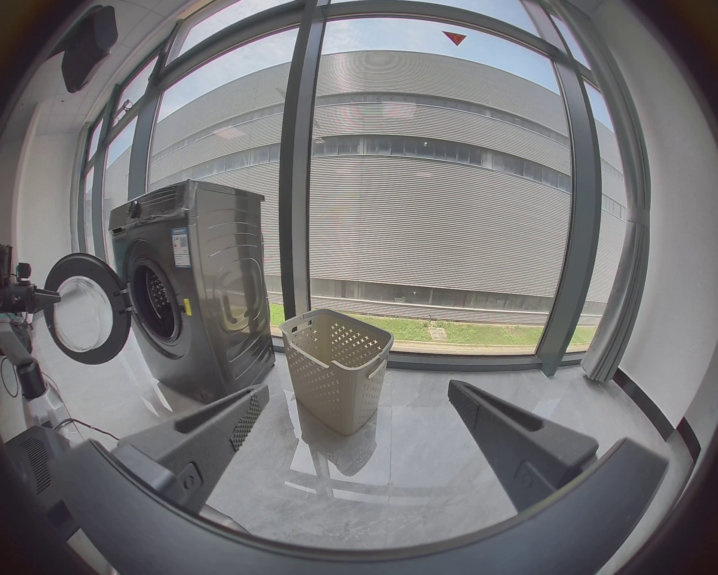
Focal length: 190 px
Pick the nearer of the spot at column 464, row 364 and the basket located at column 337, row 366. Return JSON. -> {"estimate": "basket located at column 337, row 366"}
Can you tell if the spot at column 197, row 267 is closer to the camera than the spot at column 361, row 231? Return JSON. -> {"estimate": true}
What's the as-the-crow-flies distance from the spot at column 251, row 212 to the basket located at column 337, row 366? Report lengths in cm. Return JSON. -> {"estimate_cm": 65.6}
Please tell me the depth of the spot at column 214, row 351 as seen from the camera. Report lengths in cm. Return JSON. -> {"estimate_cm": 52.4}
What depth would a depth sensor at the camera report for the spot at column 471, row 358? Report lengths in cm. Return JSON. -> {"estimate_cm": 100.5}
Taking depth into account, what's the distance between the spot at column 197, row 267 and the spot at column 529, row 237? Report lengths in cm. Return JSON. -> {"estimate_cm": 137.9}
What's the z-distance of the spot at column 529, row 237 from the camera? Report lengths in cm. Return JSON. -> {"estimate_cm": 77.7}
